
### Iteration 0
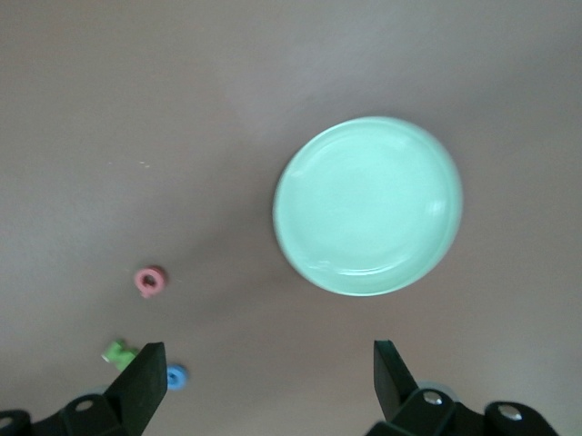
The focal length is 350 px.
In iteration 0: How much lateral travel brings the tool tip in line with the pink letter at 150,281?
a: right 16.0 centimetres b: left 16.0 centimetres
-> b
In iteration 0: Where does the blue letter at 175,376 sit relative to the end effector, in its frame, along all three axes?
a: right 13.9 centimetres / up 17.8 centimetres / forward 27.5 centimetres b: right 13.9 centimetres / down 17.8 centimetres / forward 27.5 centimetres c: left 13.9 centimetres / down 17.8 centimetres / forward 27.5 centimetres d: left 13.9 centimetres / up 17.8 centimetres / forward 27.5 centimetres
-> c

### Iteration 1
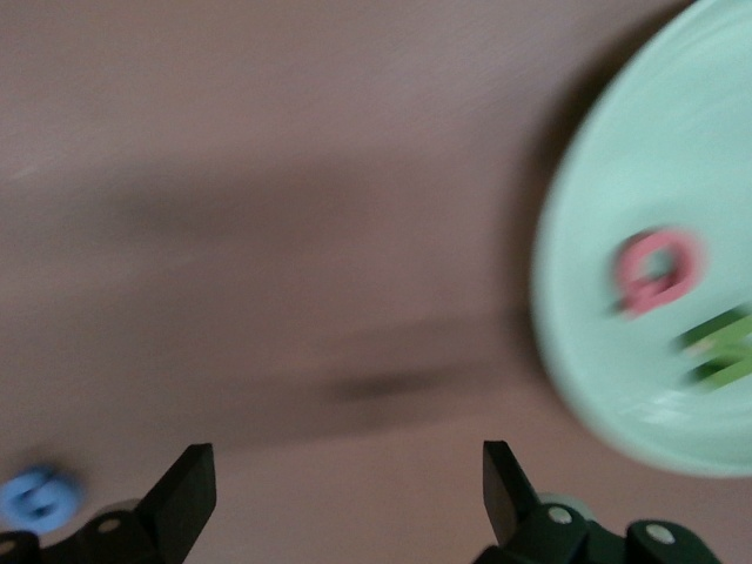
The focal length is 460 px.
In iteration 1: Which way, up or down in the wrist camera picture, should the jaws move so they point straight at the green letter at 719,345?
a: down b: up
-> b
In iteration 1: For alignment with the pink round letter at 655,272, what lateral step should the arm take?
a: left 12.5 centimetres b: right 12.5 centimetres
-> b

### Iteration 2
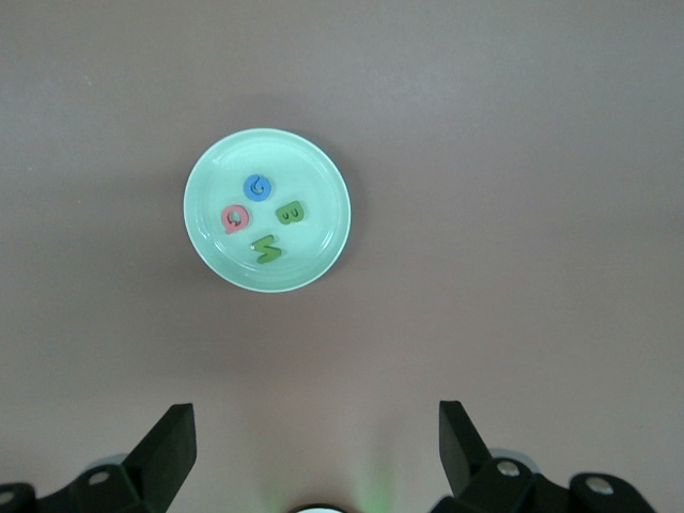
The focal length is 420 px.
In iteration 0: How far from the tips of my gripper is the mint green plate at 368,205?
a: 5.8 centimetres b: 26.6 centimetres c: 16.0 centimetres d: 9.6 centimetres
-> b
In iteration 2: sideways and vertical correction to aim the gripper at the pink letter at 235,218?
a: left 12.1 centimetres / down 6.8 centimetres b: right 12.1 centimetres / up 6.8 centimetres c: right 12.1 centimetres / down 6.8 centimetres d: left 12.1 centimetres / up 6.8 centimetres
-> d
